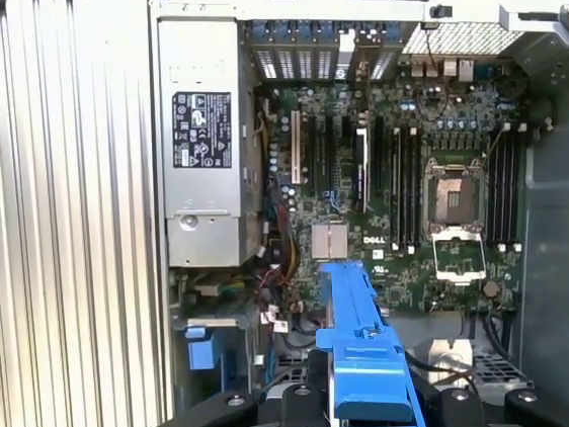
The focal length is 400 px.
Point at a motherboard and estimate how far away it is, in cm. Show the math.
Position in the image: (386, 164)
Edges: (397, 79), (400, 310)
Span in the image = √((400 − 397)² + (310 − 79)²) = 231 px
True span ≈ 28.8 cm
Depth = focal length × true span ÷ span in the image = 400 × 28.8 ÷ 231 = 49.9 cm
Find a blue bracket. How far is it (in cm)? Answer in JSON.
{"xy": [375, 387], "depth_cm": 11.5}
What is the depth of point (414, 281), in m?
0.515
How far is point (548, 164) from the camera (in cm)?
46.4
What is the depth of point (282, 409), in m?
0.108
